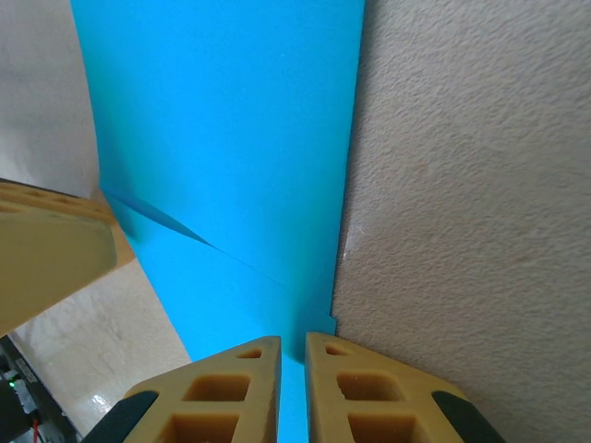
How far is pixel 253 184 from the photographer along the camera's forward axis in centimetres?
8.7

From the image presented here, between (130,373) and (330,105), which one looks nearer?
(330,105)

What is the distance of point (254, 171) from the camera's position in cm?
8.6

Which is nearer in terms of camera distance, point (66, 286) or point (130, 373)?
point (66, 286)

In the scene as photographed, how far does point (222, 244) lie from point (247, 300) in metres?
0.018

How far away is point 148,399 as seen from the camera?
62mm

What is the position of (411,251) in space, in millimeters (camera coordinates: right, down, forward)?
(22, 6, 68)

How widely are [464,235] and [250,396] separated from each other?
0.151 feet

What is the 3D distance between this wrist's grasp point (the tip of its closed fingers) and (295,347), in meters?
0.003

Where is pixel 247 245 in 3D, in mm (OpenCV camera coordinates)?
(-12, 7, 96)

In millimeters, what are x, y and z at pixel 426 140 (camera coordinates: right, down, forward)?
(22, -13, 61)

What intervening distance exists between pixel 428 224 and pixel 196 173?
63 millimetres

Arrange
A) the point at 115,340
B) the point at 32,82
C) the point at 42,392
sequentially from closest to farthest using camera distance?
the point at 32,82
the point at 115,340
the point at 42,392

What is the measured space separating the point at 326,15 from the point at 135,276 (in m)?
0.126

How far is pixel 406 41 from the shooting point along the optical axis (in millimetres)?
58

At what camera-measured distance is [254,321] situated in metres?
0.104

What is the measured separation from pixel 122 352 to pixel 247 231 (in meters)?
0.137

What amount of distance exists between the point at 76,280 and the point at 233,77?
0.076 meters

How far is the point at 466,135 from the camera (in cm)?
5.7

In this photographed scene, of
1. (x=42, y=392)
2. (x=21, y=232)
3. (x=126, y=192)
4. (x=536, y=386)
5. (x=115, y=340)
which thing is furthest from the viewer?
(x=42, y=392)

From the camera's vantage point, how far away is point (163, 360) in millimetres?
156

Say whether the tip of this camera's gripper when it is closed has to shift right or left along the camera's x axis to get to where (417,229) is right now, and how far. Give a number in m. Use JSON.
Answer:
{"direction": "right", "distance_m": 0.022}

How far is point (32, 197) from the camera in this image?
0.433ft

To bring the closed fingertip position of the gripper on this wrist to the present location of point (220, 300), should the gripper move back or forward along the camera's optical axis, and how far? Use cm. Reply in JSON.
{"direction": "forward", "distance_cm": 1.8}

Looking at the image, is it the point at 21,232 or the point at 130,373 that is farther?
the point at 130,373

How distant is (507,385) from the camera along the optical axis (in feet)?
0.211

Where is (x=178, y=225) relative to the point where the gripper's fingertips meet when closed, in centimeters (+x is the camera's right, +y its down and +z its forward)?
(-3.7, -3.2, 2.0)
